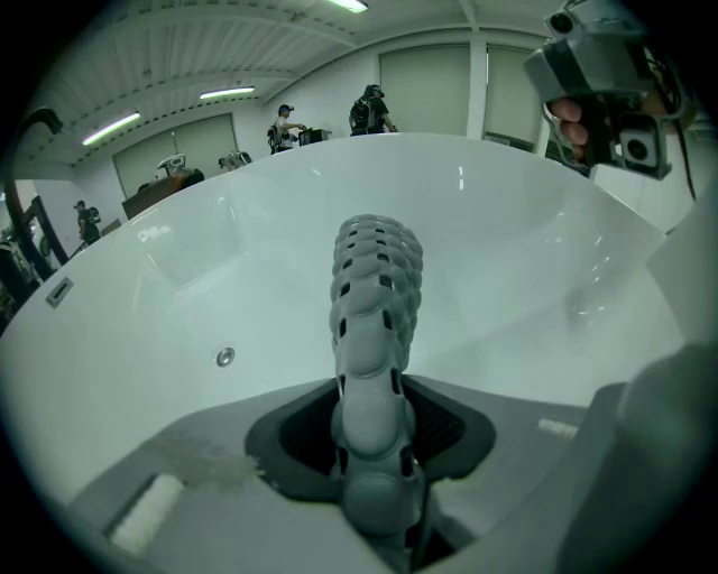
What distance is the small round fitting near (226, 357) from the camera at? 16.4 inches.
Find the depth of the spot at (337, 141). 12.1 inches.
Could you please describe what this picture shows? A fisheye view looks across the inside of a glossy white tub, with a bumpy grey robotic gripper finger in the middle and several people working in the room beyond.
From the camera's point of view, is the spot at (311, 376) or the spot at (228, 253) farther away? The spot at (228, 253).
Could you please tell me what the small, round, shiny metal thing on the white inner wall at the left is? It looks like a round metal drain or similar fitting set into the tub.
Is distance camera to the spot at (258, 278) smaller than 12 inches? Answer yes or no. No.
